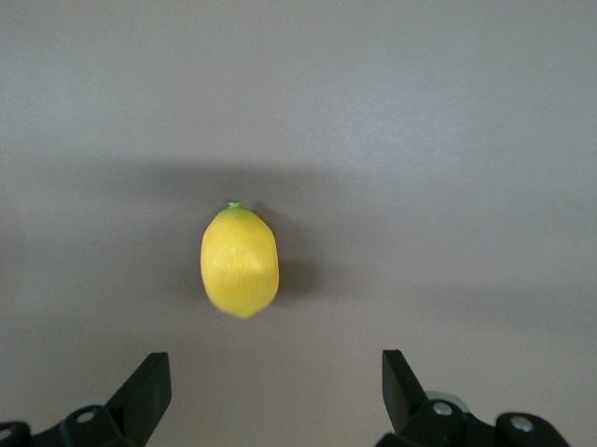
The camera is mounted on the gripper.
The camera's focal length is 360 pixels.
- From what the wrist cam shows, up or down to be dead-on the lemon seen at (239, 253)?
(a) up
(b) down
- a
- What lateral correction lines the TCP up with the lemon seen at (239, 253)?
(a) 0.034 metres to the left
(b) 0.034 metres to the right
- a
